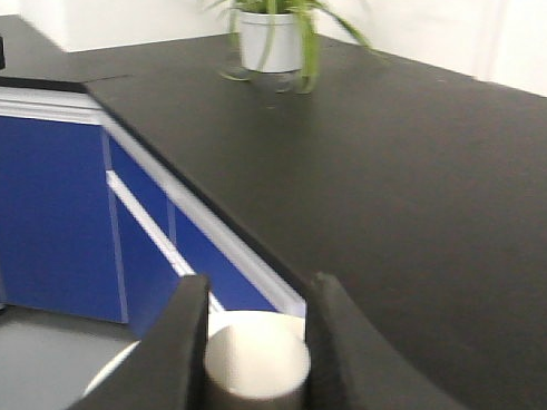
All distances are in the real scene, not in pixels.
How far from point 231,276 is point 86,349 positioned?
0.916 meters

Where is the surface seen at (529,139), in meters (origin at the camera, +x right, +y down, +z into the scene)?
(0.404, -0.104, 0.879)

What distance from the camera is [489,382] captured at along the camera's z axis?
1.422 feet

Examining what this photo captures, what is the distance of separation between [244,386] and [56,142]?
4.134 ft

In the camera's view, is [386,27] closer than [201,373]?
No

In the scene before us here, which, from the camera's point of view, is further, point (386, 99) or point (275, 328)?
point (386, 99)

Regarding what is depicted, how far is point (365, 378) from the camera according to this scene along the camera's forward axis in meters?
0.082

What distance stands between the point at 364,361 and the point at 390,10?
1.409 metres

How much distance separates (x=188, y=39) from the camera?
1538 mm

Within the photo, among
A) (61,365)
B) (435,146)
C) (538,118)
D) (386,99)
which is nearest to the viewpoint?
(435,146)

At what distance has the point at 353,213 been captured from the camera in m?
0.667

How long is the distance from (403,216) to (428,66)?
738 mm

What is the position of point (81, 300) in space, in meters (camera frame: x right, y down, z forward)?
(-0.525, 0.261, 1.495)

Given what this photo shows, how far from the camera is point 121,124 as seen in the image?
0.973 meters

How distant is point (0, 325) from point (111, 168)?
2.302ft

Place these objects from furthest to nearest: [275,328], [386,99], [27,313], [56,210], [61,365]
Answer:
[27,313], [61,365], [56,210], [386,99], [275,328]

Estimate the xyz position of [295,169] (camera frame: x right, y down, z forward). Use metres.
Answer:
(0.031, -0.050, 0.772)

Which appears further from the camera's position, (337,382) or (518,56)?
(518,56)

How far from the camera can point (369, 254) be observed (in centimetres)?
58.9

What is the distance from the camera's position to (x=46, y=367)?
1.448 m

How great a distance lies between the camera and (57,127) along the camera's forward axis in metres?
1.226

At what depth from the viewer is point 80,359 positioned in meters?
1.469

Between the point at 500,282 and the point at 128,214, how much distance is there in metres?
0.855
